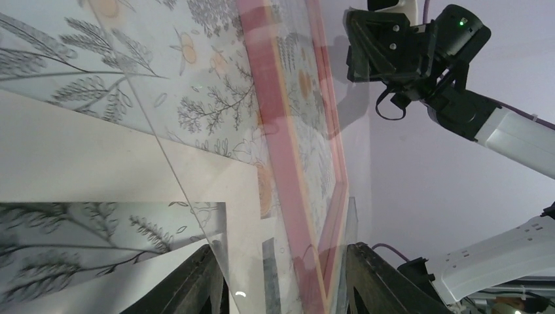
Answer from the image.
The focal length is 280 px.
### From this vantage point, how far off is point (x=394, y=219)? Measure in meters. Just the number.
0.795

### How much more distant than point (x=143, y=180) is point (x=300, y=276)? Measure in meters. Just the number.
0.151

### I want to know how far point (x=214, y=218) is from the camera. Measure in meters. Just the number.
0.143

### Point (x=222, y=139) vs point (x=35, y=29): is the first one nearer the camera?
No

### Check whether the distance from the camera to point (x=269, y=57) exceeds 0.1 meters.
Yes

